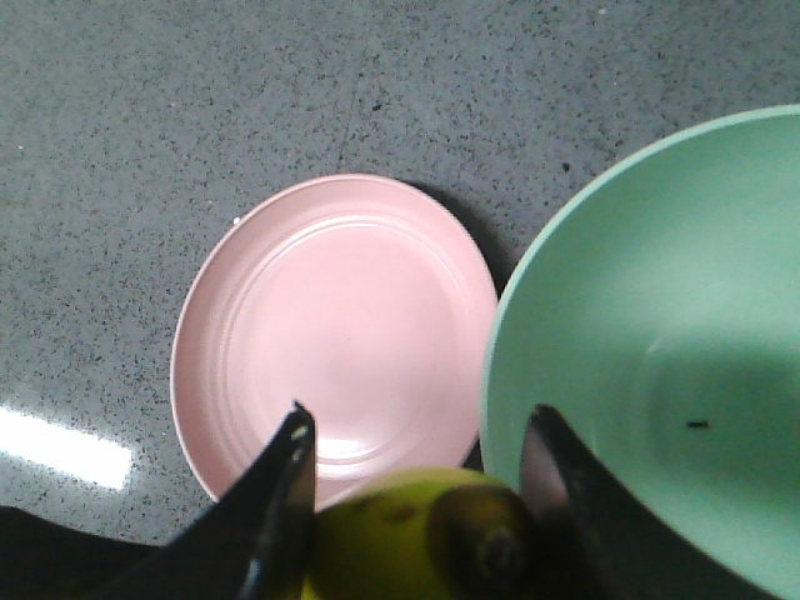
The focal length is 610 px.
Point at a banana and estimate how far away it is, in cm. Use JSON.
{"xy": [431, 531], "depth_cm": 8.6}
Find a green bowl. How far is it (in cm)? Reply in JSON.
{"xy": [648, 321], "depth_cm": 26.7}
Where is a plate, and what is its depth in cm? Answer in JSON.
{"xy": [345, 300], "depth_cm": 34.7}
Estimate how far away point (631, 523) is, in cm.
7.5
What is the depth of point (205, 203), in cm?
41.3
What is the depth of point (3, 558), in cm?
14.2
